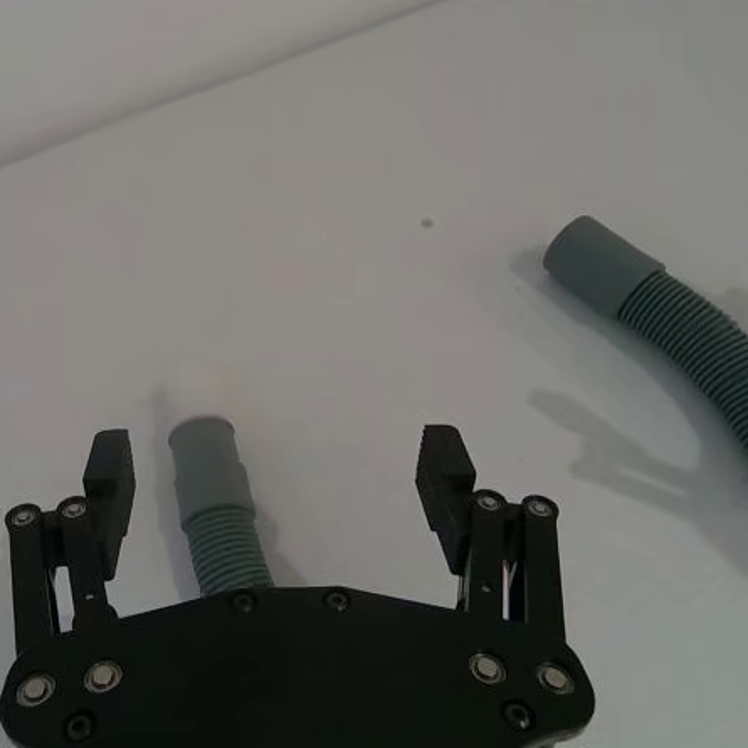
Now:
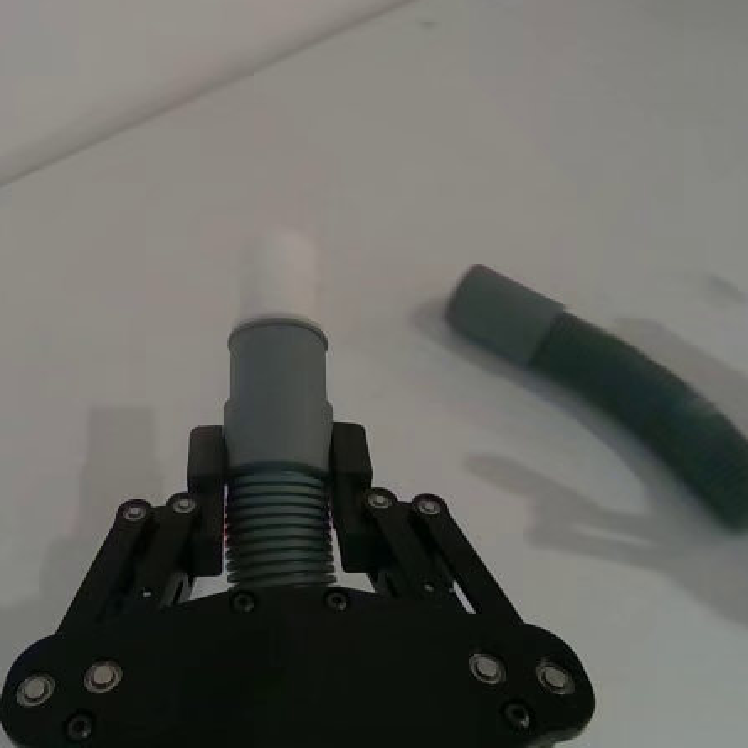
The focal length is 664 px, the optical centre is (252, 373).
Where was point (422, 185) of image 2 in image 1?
[557, 135]
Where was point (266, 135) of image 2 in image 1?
[411, 75]
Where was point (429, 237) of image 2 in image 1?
[550, 188]
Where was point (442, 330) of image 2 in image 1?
[541, 276]
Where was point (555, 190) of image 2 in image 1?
[701, 151]
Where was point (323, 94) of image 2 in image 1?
[477, 37]
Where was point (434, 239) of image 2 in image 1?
[555, 190]
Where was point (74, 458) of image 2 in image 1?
[190, 343]
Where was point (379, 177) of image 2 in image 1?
[514, 124]
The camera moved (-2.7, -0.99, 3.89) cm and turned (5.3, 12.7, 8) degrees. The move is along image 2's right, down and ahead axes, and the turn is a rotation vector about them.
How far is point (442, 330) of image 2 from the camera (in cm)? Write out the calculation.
Match in image 1: (541, 276)
Lens distortion: small
Corrected for the turn = (541, 276) rotated by (-5.3, -12.7, -8) degrees = (367, 316)
Parallax in x = 367 - 442 = -75 px
Pixels from centre = 367 - 252 = 115 px
Depth = (focal length * move right - pixels from centre * move ahead) / parallax = (664 * (-2.7) - 115 * 3.89) / (-75) = (-1792.8 - 447.35) / (-75) = -2240.15 / (-75) = 29.9 cm
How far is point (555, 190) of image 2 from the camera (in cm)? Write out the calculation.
Match in image 1: (701, 151)
Lens distortion: small
Corrected for the turn = (701, 151) rotated by (-5.3, -12.7, -8) degrees = (478, 194)
Parallax in x = 478 - 555 = -77 px
Pixels from centre = 478 - 252 = 226 px
Depth = (focal length * move right - pixels from centre * move ahead) / parallax = (664 * (-2.7) - 226 * 3.89) / (-77) = (-1792.8 - 879.14) / (-77) = -2671.94 / (-77) = 34.7 cm
